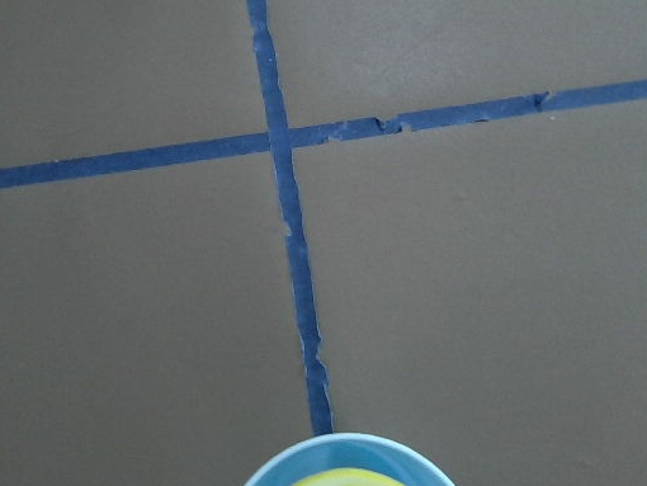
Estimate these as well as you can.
the spot at pixel [197, 105] to the spot at pixel [598, 443] dist (inches) ... 9.3
measured depth of the spot at pixel [335, 178] (inches) ... 10.9
measured depth of the spot at pixel [627, 456] (inches) ... 10.0
the spot at pixel [116, 279] depth value (inches) ... 10.3
real distance the spot at pixel [17, 325] to the spot at pixel [335, 178] (inches) ... 6.2
